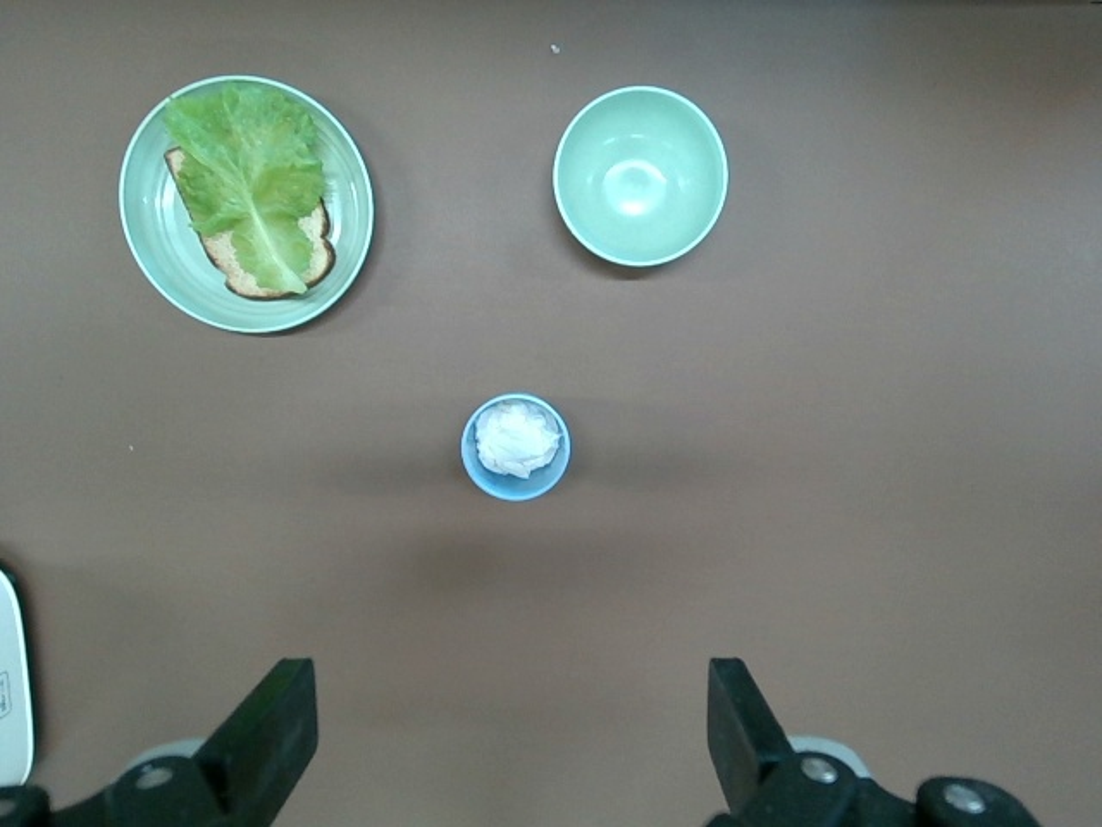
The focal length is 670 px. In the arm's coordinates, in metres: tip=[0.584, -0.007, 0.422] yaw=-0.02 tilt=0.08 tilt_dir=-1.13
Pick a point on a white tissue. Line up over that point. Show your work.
White tissue: at (519, 435)
Going straight down, the gripper lands at: (526, 426)
Error right in the picture ≈ -0.006 m
Error up in the picture ≈ -0.007 m
Picture right, in the arm's axes = (cos(yaw), sin(yaw)) = (cos(-0.02), sin(-0.02)) = (1.000, -0.020)
Picture up, in the arm's axes = (-sin(yaw), cos(yaw)) = (0.020, 1.000)
Move = error right × picture right + error up × picture up = -0.006 × (1.000, -0.020) + (-0.007) × (0.020, 1.000) = (-0.006, -0.007) m
Goal = tip + move = (0.584, -0.007) + (-0.006, -0.007) = (0.578, -0.014) m
Length of the move = √((-0.006)² + (-0.007)²) = 0.009 m
Lined up already (within 0.02 m)? 0.009 < 0.02, so yes
